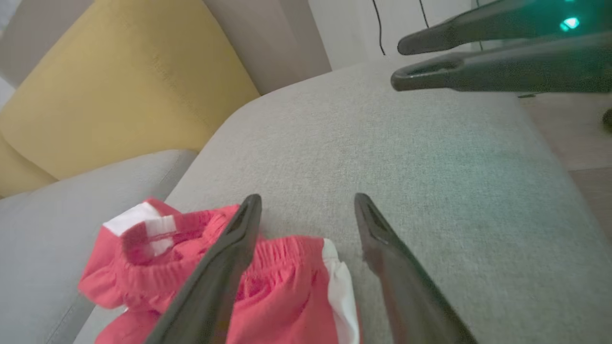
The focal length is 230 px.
Measured from the camera, the spot at (80,249) is 42.4cm away.
Along the camera's viewing axis, the spot at (185,45) is 55.1cm out.
The segment joining the spot at (77,54) and the spot at (335,290) has a length of 77.5cm.
From the camera's viewpoint, the closer of the spot at (167,122) and the spot at (127,293) is the spot at (127,293).
The depth of the spot at (464,231) is 16.4cm.
The distance between the lens and the spot at (335,290) is 13.6cm.
The spot at (80,249) lies at a distance from the spot at (464,231) of about 60.6cm.
